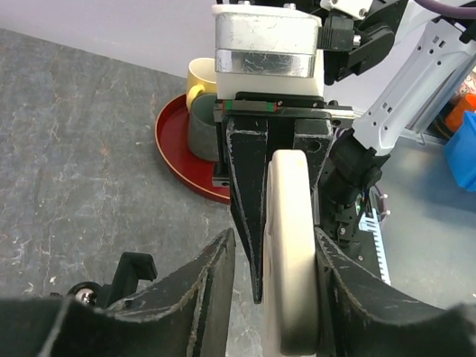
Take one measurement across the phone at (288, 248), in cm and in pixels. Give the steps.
Physical size ≈ 6.9 cm
Endpoints: (287, 149), (291, 355)
Size in pixels = √((291 - 287)² + (355 - 149)²) = 206 px
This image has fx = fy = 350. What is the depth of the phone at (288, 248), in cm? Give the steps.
Depth = focal length · physical size / size in pixels = 350 · 6.9 / 206 = 11.7 cm
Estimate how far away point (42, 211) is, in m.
0.48
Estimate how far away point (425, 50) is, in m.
0.46
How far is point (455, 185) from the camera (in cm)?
81.2
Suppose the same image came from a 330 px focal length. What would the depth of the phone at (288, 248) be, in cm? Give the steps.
Depth = focal length · physical size / size in pixels = 330 · 6.9 / 206 = 11.1 cm
